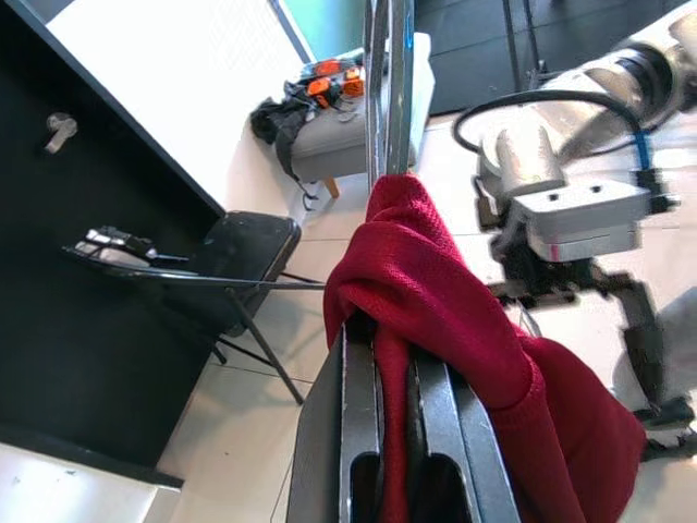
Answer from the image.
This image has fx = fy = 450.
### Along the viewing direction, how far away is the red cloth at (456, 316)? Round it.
Looks like 3 inches.

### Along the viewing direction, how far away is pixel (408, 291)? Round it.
Looks like 3 inches.

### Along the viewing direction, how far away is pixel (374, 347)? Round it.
Looks like 3 inches.

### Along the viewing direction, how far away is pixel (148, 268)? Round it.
Looks like 36 inches.

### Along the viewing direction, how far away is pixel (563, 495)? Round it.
Looks like 4 inches.

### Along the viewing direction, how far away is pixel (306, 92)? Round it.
Looks like 55 inches.

